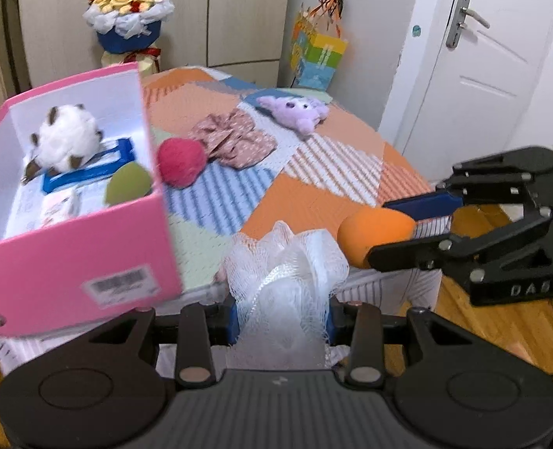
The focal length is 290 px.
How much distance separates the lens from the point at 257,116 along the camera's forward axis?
0.438 metres

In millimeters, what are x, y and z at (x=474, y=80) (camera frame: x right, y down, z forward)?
(689, -502, 745)

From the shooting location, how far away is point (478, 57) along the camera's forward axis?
0.679 metres

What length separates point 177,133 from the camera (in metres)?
0.386

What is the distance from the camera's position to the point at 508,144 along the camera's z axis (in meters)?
1.109

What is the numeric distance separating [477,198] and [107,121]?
16.99 inches

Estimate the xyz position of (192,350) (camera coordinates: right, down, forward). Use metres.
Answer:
(-0.023, 0.034, 0.071)

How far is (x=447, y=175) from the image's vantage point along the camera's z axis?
3.672 feet

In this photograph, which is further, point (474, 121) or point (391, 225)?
point (474, 121)

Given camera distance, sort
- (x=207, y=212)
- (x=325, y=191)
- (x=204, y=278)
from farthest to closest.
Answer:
(x=325, y=191)
(x=207, y=212)
(x=204, y=278)

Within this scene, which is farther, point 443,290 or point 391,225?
point 443,290

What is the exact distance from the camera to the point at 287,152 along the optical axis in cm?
38.3

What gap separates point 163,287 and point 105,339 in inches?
5.01

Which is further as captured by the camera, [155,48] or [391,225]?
[155,48]

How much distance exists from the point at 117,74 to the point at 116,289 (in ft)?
0.940

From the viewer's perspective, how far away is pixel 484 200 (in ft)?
0.540

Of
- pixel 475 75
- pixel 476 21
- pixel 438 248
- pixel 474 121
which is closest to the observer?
pixel 438 248

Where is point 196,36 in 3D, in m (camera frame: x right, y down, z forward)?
(-0.305, -0.715, 0.906)

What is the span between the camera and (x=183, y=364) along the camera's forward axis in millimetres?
64

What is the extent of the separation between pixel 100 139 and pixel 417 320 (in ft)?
1.131

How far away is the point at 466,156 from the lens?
1.056 metres

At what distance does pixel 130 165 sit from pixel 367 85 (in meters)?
0.751
